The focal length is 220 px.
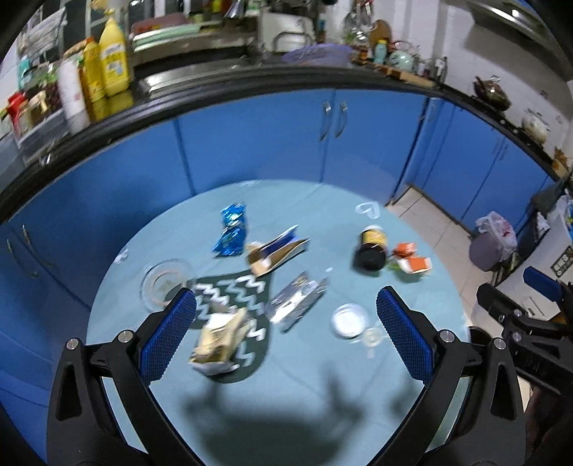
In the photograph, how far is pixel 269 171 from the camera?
497 mm

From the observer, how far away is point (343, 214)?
0.36 metres

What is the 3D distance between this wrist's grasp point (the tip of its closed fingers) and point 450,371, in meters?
0.10

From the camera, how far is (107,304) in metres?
0.23

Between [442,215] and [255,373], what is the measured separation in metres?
1.60

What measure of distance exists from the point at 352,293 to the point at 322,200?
181 mm

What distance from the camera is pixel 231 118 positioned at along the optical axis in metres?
0.35

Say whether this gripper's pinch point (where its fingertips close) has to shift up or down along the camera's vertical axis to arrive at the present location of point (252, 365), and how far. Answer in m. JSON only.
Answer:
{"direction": "down", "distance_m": 0.107}

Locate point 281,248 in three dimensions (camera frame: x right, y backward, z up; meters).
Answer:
(-0.005, -0.278, -0.023)

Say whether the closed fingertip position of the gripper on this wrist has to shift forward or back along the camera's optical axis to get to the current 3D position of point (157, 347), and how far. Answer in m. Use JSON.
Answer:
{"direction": "back", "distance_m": 0.066}

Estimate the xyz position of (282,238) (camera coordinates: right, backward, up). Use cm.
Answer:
(-0.4, -29.0, -1.1)

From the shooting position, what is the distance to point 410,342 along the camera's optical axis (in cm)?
6.8

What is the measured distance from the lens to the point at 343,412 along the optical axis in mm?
163

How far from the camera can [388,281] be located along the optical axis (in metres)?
0.27

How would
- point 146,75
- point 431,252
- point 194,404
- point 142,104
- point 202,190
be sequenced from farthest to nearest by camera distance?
point 146,75 → point 202,190 → point 431,252 → point 142,104 → point 194,404

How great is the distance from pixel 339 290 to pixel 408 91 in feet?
2.75

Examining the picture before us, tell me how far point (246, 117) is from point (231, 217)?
0.656 feet

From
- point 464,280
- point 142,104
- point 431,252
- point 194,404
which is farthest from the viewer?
point 464,280

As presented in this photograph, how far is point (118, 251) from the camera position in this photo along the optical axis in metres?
0.34

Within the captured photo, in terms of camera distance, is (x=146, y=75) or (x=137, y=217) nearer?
(x=137, y=217)

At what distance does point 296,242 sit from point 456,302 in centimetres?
26.1

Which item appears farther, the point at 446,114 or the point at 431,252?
the point at 446,114

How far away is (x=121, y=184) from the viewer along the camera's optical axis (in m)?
0.28

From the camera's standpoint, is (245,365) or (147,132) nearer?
(245,365)

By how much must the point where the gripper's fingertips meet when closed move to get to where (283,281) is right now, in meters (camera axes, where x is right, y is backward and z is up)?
(-0.003, -0.143, -0.030)

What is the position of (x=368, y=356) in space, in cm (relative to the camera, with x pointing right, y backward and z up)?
(9.3, -20.7, -14.1)

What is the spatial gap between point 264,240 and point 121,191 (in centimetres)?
25.7
